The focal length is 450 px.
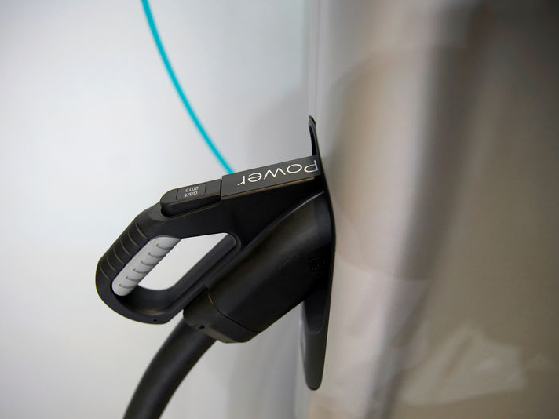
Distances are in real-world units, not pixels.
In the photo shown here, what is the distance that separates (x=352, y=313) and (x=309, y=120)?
0.45 feet

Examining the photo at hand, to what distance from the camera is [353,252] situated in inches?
8.8

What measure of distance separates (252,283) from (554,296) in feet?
0.55

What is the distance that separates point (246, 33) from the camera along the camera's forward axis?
1.50 feet

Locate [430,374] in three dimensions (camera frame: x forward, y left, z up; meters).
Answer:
(0.24, -0.08, -0.09)

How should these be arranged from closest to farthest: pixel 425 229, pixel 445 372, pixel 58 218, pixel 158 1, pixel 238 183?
pixel 425 229
pixel 445 372
pixel 238 183
pixel 158 1
pixel 58 218

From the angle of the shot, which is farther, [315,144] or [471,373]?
[315,144]

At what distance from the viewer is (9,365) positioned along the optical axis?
60 cm

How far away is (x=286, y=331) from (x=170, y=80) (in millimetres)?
335

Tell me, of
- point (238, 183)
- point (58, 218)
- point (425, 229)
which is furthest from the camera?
point (58, 218)

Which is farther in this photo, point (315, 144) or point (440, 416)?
point (315, 144)

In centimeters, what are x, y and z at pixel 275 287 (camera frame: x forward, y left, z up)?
(29, 0, -5)

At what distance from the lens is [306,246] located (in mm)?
268

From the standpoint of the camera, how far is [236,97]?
0.48 m

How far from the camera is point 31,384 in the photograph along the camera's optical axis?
0.61 meters

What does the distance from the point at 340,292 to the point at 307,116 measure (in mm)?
298

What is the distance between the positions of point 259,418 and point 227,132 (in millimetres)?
391

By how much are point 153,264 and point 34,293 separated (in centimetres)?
31

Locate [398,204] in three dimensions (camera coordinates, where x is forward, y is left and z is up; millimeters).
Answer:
(200, -53, 2)

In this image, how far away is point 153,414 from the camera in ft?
1.39

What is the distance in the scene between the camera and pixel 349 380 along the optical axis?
0.26 meters

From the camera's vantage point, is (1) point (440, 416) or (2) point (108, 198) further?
(2) point (108, 198)

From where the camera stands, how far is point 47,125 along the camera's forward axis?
1.58 ft
